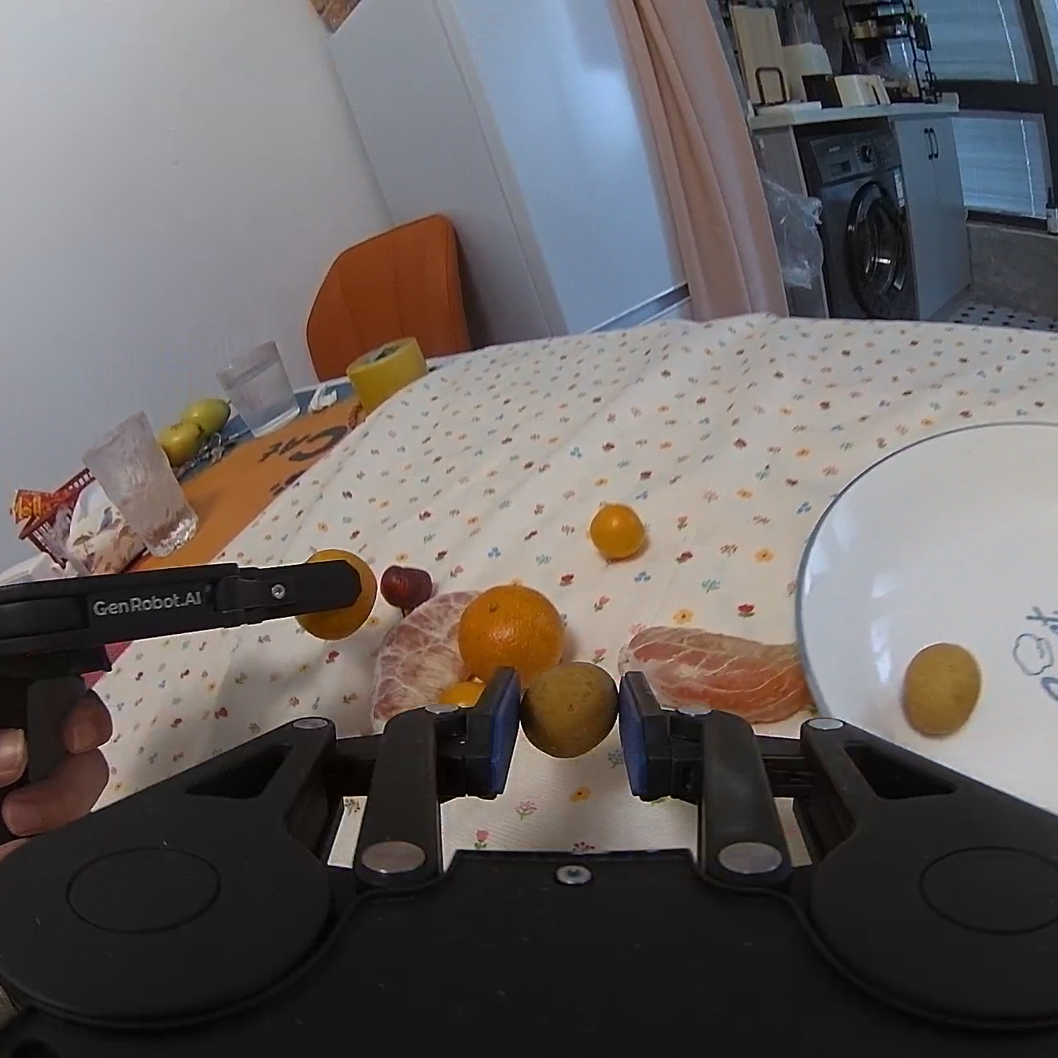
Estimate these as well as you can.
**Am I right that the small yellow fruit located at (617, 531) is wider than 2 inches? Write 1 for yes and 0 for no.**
0

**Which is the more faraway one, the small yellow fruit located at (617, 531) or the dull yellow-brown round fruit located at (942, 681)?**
The small yellow fruit is deeper.

